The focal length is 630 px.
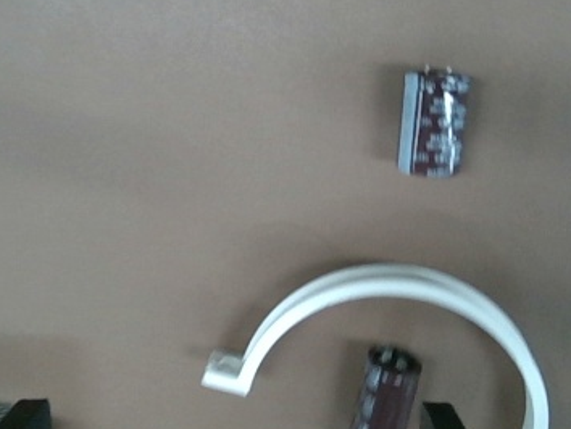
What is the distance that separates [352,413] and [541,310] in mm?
118

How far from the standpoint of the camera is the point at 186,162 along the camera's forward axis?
32.8 cm

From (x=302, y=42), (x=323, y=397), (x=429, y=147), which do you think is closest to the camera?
(x=429, y=147)

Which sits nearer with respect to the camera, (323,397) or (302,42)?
(302,42)

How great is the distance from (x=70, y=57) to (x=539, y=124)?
238 mm

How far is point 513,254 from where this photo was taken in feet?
1.058

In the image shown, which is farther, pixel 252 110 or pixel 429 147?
pixel 252 110

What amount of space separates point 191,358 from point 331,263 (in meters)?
0.100

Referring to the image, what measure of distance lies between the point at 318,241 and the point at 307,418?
108 millimetres

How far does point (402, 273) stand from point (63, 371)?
209mm

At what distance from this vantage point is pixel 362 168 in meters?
0.319

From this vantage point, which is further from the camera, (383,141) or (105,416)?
(105,416)

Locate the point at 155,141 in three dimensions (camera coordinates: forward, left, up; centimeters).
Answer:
(32.7, 6.8, 3.9)

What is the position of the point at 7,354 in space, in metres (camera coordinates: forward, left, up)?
(0.374, 0.168, -0.084)

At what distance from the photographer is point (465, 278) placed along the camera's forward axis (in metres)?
0.329

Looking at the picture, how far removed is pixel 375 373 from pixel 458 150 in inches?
4.78

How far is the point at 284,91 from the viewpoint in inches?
12.30

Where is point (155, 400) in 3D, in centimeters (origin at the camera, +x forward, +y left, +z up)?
(37.1, 7.7, -11.0)

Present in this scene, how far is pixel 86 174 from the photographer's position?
33.7cm

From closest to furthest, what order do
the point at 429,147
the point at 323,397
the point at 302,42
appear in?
the point at 429,147 → the point at 302,42 → the point at 323,397

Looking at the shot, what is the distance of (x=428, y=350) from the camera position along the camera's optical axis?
0.343m

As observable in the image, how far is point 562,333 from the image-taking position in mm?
331

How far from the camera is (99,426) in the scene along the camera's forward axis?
0.381m
